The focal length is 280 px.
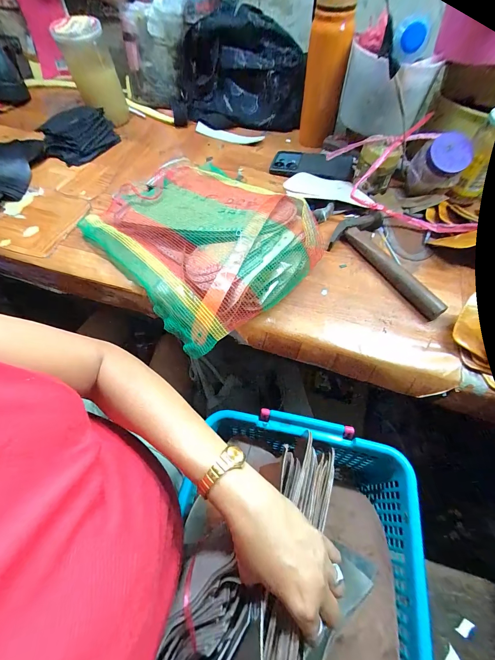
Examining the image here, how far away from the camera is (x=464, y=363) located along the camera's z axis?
361 mm

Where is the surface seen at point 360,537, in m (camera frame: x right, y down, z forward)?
(0.168, 0.309, 0.414)

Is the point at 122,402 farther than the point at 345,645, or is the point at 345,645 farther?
the point at 345,645

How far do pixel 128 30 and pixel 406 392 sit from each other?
101.1 cm

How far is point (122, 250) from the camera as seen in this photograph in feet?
1.442

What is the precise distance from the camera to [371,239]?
481 mm

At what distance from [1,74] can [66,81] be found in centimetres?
18.6

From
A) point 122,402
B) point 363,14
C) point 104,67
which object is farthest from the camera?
point 104,67

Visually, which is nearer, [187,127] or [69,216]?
[69,216]

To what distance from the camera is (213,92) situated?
0.695 meters

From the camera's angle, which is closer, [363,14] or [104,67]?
[363,14]

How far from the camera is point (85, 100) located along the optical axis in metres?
0.765

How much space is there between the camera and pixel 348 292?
0.423 meters

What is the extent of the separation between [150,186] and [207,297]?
30.7cm

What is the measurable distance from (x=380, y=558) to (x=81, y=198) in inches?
30.95

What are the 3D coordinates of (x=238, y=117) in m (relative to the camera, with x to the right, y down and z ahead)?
(-0.023, -0.534, 0.698)

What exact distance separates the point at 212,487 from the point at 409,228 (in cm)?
51.3

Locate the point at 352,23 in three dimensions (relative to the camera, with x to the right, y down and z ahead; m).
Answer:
(0.193, -0.566, 0.513)

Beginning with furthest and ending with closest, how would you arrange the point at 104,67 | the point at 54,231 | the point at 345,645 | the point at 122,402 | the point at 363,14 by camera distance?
the point at 104,67
the point at 363,14
the point at 54,231
the point at 345,645
the point at 122,402

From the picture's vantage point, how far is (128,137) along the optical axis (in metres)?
0.676

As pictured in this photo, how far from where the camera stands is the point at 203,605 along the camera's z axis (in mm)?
267

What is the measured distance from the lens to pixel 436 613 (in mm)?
432

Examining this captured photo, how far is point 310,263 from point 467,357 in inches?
9.61
